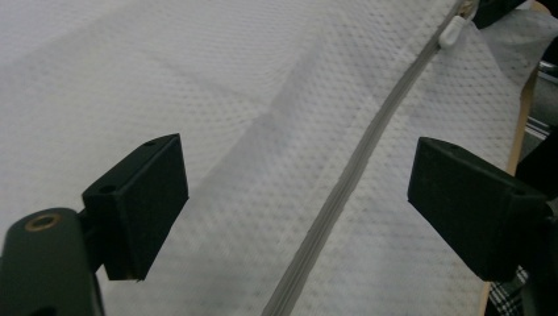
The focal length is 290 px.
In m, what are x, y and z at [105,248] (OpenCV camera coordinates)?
(-0.044, 0.023, 0.072)

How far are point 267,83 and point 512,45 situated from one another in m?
0.18

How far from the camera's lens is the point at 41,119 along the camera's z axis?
17.0 centimetres

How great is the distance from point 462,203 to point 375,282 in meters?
0.08

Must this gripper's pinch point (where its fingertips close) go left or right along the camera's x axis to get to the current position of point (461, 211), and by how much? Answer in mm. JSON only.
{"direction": "right", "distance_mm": 44}

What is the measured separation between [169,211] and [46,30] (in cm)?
21.2

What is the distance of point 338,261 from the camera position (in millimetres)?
149

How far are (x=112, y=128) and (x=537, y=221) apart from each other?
0.20 m

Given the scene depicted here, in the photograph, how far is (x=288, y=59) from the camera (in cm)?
21.6

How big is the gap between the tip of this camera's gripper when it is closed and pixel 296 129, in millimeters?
80

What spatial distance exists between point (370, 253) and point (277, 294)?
5.4cm

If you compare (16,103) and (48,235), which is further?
(16,103)

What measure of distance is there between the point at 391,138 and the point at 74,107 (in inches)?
8.07

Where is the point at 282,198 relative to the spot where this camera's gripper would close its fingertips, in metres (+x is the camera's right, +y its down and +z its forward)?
(-0.008, 0.021, 0.053)

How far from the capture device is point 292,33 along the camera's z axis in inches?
9.09

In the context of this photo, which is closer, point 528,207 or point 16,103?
point 528,207

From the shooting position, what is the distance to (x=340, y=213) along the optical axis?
0.16 meters

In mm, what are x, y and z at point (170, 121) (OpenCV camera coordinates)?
(-69, -23, 180)

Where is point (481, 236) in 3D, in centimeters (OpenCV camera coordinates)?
(5.5, 2.1, 7.7)

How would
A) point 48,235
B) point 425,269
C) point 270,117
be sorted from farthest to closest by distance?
point 270,117 → point 425,269 → point 48,235

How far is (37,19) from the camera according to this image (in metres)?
0.21

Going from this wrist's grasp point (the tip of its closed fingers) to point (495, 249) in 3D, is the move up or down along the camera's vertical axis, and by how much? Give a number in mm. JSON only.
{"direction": "down", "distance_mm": 22}

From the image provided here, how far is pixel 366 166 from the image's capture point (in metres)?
0.18

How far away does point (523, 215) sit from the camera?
6.9 centimetres

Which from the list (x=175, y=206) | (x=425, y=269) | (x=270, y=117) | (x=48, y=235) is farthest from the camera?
(x=270, y=117)

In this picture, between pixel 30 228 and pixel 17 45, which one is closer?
pixel 30 228

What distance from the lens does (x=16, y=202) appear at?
145 mm
